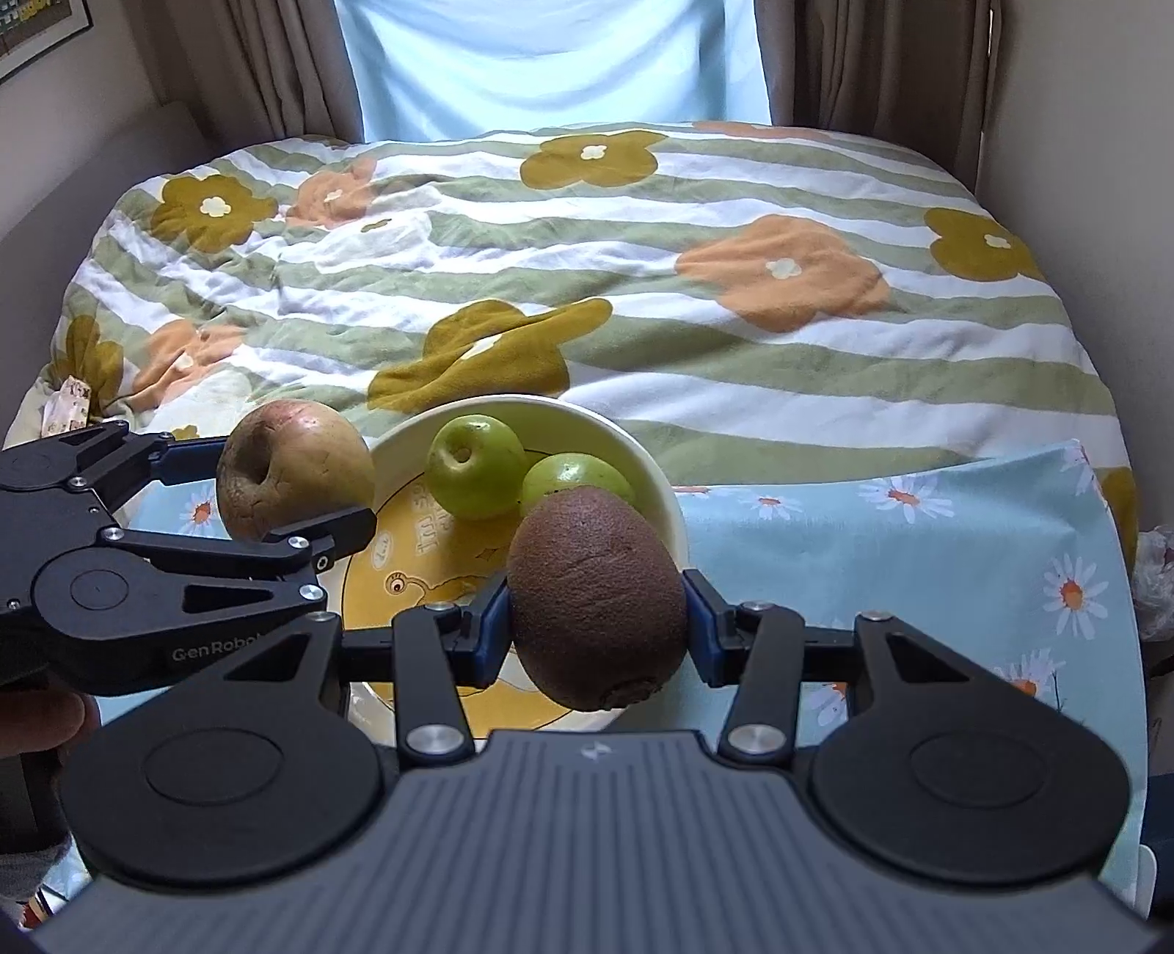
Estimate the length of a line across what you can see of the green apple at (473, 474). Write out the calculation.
Real size: about 5.3 cm
Endpoints: (462, 518), (489, 416)
Apparent size = sqrt((489 - 462)^2 + (518 - 416)^2) = 106 px
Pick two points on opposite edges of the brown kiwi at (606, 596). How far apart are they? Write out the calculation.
Real size: about 3.9 cm
Endpoints: (511, 606), (683, 588)
Apparent size = sqrt((683 - 511)^2 + (606 - 588)^2) = 173 px
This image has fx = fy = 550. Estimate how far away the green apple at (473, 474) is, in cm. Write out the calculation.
Depth = focal length * real size / apparent size = 550 * 5.3 / 106 = 27.5 cm
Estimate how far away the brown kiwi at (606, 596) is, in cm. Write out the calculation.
Depth = focal length * real size / apparent size = 550 * 3.9 / 173 = 12.4 cm
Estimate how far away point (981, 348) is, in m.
0.53
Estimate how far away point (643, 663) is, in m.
0.11
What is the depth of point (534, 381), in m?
0.59
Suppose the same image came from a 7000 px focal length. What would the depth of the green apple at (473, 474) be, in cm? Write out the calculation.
Depth = focal length * real size / apparent size = 7000 * 5.3 / 106 = 350.0 cm
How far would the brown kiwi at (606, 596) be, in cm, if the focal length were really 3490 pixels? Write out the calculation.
Depth = focal length * real size / apparent size = 3490 * 3.9 / 173 = 78.7 cm
